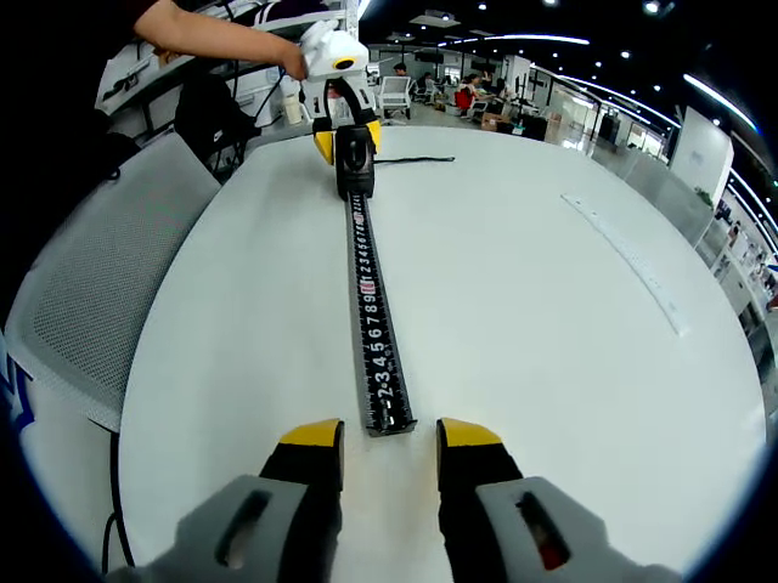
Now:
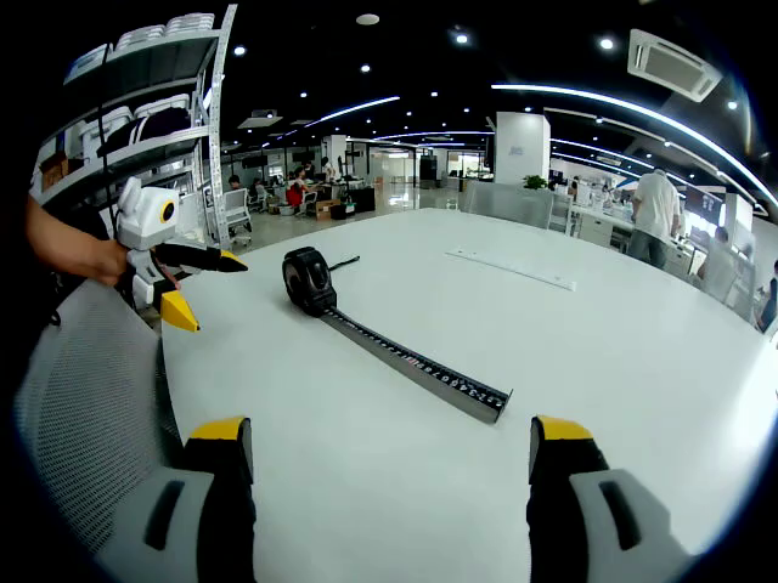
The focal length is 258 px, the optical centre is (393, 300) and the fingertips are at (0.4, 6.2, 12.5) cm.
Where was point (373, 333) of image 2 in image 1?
[373, 236]
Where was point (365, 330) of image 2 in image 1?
[366, 229]
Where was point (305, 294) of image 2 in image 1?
[340, 172]
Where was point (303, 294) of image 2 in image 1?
[339, 171]
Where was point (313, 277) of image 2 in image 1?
[345, 154]
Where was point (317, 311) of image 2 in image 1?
[346, 194]
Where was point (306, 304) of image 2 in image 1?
[339, 183]
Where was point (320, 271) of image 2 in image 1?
[354, 149]
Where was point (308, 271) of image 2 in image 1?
[342, 147]
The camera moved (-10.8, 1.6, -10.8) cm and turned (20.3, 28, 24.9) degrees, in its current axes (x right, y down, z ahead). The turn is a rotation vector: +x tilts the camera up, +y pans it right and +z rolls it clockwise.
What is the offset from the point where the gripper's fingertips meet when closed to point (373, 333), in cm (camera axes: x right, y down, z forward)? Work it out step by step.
Match in image 1: (373, 236)
Lens distortion: small
Without the rotation = (373, 236) rotated by (-20.3, -28, -24.9) degrees = (224, 373)
Parallax in x = 224 − 373 = -149 px
Pixels from centre = 224 − 393 = -169 px
Depth = (focal length × move right − pixels from centre × move ahead) / parallax = (258 × (-10.8) − (-169) × (-10.8)) / (-149) = (-2786.4 − 1825.2) / (-149) = -4611.6 / (-149) = 31.0 cm
Right of the camera = (x − centre x) × depth / focal length = (373 − 393) × 31.0 / 258 = -2.4 cm
Down from the camera = (y − centre y) × depth / focal length = (333 − 300) × 31.0 / 258 = 4.0 cm
Offset = (right, down, depth) − fingertips = (-2.4, 4.0, 31.0) − (0.4, 6.2, 12.5) = (-2.8, -2.2, 18.5) cm
Between the fingers? no
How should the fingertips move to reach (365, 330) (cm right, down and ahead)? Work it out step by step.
Match in image 1: (366, 229)
Lens distortion: small
Without the rotation = (366, 229) rotated by (-20.3, -28, -24.9) degrees = (211, 369)
Parallax in x = 211 − 365 = -154 px
Pixels from centre = 211 − 393 = -182 px
Depth = (focal length × move right − pixels from centre × move ahead) / parallax = (258 × (-10.8) − (-182) × (-10.8)) / (-154) = (-2786.4 − 1965.6) / (-154) = -4752 / (-154) = 30.9 cm
Right of the camera = (x − centre x) × depth / focal length = (365 − 393) × 30.9 / 258 = -3.4 cm
Down from the camera = (y − centre y) × depth / focal length = (330 − 300) × 30.9 / 258 = 3.6 cm
Offset = (right, down, depth) − fingertips = (-3.4, 3.6, 30.9) − (0.4, 6.2, 12.5) = (-3.8, -2.6, 18.4) cm
Between the fingers? no
